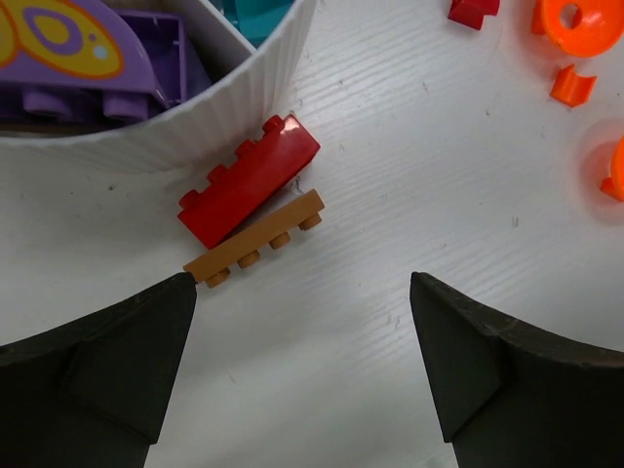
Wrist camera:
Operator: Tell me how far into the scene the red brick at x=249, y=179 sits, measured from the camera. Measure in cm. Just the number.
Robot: 15.6
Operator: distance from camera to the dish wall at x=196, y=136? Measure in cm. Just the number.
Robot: 11.6
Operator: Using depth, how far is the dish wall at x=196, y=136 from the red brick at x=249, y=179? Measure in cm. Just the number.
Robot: 4.2
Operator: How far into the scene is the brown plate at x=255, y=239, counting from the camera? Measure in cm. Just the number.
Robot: 15.8
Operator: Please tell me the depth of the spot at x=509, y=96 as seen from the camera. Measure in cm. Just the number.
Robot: 20.3
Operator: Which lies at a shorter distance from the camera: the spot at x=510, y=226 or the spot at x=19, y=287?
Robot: spot at x=19, y=287
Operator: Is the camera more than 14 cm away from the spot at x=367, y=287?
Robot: Yes.
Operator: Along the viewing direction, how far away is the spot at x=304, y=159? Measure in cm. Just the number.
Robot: 15.9
